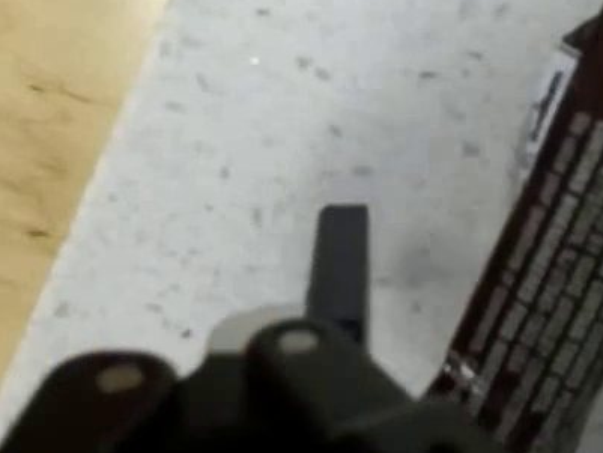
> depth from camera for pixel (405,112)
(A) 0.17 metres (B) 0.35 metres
A
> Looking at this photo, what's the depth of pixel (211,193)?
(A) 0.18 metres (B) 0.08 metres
A
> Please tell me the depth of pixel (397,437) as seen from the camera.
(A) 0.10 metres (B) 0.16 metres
A
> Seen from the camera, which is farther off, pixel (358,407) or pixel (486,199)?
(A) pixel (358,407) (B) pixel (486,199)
B
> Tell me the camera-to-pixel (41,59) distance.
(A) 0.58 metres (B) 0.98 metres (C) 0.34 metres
C
